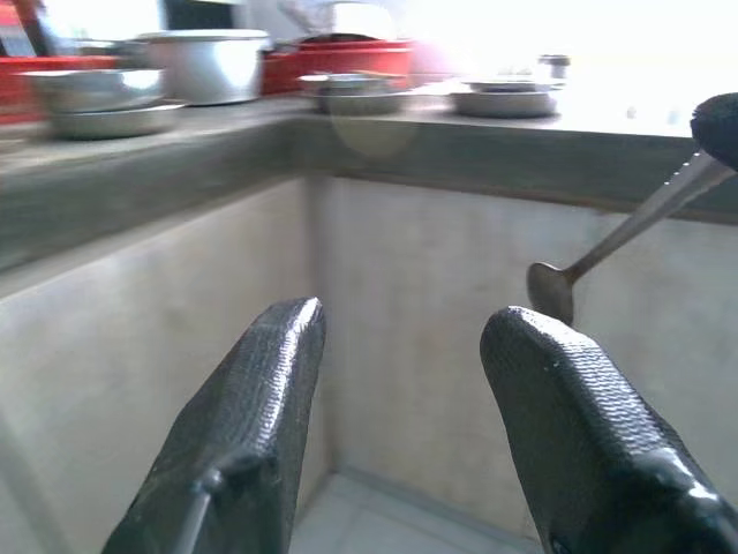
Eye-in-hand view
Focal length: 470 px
Seen from the camera, the spot at pixel (253, 203) lies at a depth of 66.3 centimeters.
Relative to the camera, the spot at pixel (12, 151) sits at a depth of 43.8 centimeters.
Relative to the camera, the spot at pixel (93, 51) is deeper than the spot at pixel (516, 239) by 30.4 centimeters.
The depth of the spot at pixel (549, 19) exceeds that of the spot at pixel (119, 354) by 48.7 centimeters.
From the spot at pixel (93, 51) to the spot at pixel (253, 203) it is 61.5 centimeters.
The estimated depth of the spot at pixel (490, 502) from the camera is 89.1 centimeters.
The actual distance between the spot at pixel (490, 502) and the spot at pixel (549, 19) is close to 99.3 centimeters.
